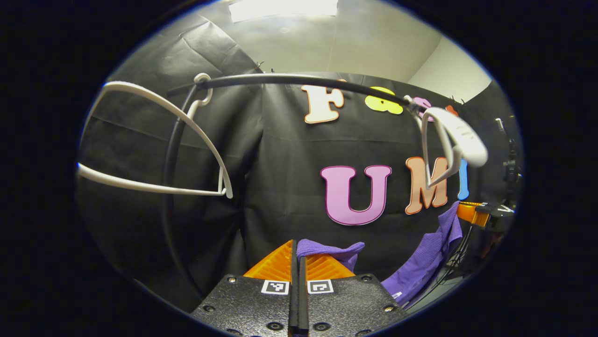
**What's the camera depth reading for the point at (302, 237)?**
575 mm

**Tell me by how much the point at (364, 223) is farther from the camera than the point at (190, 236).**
242 mm

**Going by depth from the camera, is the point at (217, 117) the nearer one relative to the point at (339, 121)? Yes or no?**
Yes

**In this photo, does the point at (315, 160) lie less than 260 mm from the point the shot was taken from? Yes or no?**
No

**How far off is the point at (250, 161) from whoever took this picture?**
638 mm

